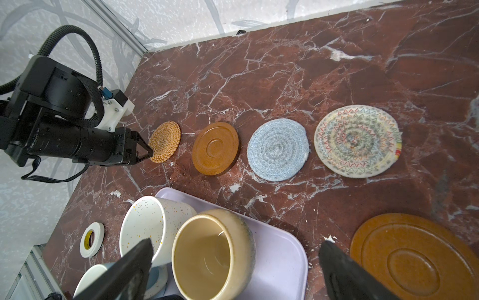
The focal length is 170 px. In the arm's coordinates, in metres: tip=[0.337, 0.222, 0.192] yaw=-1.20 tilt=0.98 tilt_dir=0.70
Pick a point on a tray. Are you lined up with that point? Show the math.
Tray: pixel (282, 249)
Where the gripper would land if it went straight down: (286, 240)
Error right in the picture ≈ -0.007 m
Error up in the picture ≈ -0.011 m
Picture right, in the arm's axes = (cos(yaw), sin(yaw)) = (cos(-1.20), sin(-1.20)) = (0.362, -0.932)
Picture up, in the arm's axes = (-sin(yaw), cos(yaw)) = (0.932, 0.362)
Move = error right × picture right + error up × picture up = -0.007 × (0.362, -0.932) + (-0.011) × (0.932, 0.362) = (-0.013, 0.003) m
Goal = tip + move = (0.337, 0.222) + (-0.013, 0.003) = (0.324, 0.225) m
Distance to move = √((-0.013)² + 0.003²) = 0.013 m
Lined up (within 0.02 m)? 0.013 < 0.02, so yes
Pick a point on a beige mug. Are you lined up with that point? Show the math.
Beige mug: pixel (207, 254)
Where the gripper would land if it went straight down: (286, 240)
Error right in the picture ≈ -0.109 m
Error up in the picture ≈ -0.018 m
Picture right, in the arm's axes = (cos(yaw), sin(yaw)) = (cos(-1.20), sin(-1.20)) = (0.362, -0.932)
Picture up, in the arm's axes = (-sin(yaw), cos(yaw)) = (0.932, 0.362)
Move = error right × picture right + error up × picture up = -0.109 × (0.362, -0.932) + (-0.018) × (0.932, 0.362) = (-0.056, 0.095) m
Goal = tip + move = (0.337, 0.222) + (-0.056, 0.095) = (0.281, 0.317) m
Distance to move = √((-0.056)² + 0.095²) = 0.110 m
Lined up (within 0.02 m)? 0.110 ≥ 0.02, so no
